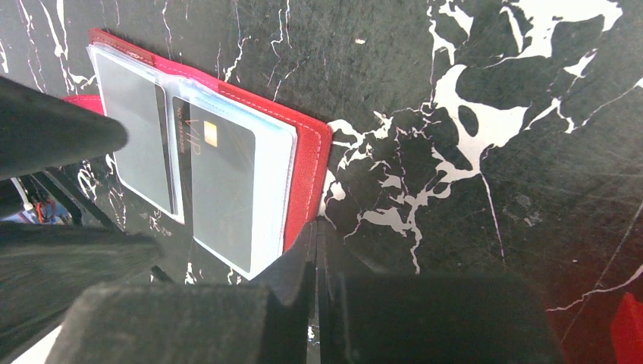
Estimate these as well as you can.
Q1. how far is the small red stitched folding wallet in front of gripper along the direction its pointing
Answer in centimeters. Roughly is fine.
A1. The small red stitched folding wallet: 2 cm.

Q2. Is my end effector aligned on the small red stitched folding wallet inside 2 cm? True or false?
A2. false

